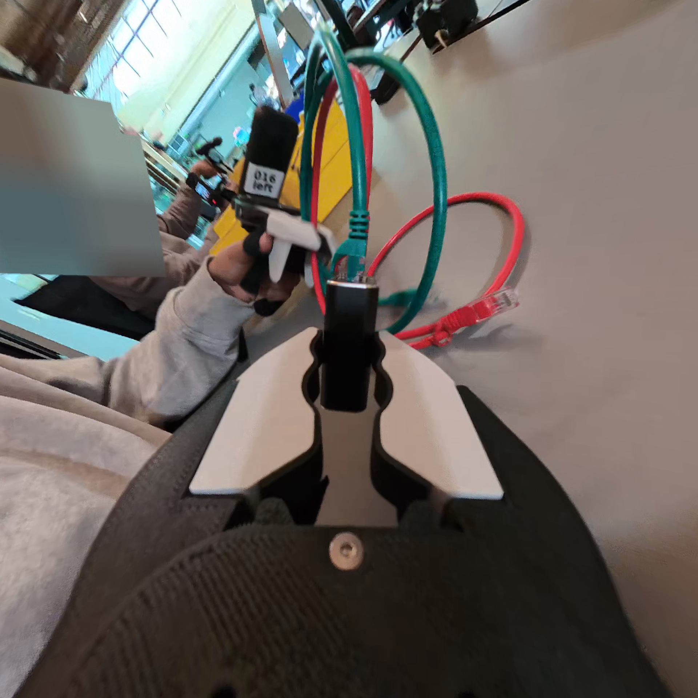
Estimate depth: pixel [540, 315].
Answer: That's 15.9 cm.
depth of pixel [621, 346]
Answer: About 12.7 cm.
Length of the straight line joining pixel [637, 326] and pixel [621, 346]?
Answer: It's about 1.1 cm.
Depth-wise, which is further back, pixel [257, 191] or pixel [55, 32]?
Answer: Looks like pixel [55, 32].
